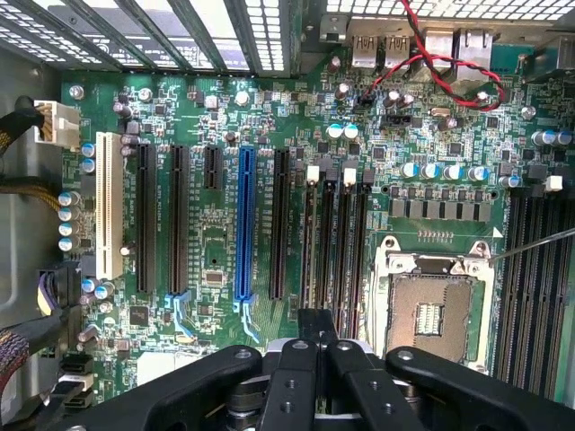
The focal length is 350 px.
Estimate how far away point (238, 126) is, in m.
0.213
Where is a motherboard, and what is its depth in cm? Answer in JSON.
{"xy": [240, 202], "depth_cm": 21.0}
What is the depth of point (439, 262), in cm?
21.7
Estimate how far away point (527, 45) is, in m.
0.193
